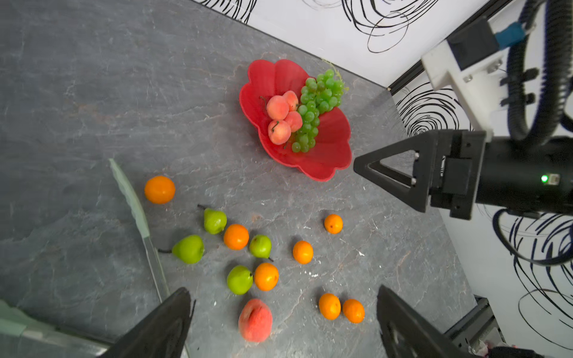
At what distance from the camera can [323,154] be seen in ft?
1.409

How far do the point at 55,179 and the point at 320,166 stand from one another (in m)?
0.366

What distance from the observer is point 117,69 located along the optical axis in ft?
0.951

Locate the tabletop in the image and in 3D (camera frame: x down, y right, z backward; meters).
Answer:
(76, 93), at (-0.104, -0.262, -0.254)

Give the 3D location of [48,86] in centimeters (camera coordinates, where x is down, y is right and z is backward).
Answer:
(-10.7, -28.4, -24.2)

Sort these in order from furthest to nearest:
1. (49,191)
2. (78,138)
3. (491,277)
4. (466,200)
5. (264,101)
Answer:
(491,277), (264,101), (78,138), (49,191), (466,200)

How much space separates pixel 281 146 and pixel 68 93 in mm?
304

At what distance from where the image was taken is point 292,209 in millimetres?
358

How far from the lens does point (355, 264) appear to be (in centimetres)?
38.6

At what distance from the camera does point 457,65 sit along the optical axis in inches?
6.77

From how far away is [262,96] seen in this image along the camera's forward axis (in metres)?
0.401

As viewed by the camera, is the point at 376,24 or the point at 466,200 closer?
the point at 466,200

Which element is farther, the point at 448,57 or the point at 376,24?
the point at 376,24

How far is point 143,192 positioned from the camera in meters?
0.251

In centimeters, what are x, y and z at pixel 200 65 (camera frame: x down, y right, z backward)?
(-19.7, -15.3, -36.6)

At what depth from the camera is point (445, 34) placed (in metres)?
0.648

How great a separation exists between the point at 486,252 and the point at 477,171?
65.8 centimetres

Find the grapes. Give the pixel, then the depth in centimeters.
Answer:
(316,102), 43.4 centimeters

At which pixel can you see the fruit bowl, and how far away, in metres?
(328, 160), 0.412 metres

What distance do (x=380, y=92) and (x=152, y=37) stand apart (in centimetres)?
69.4
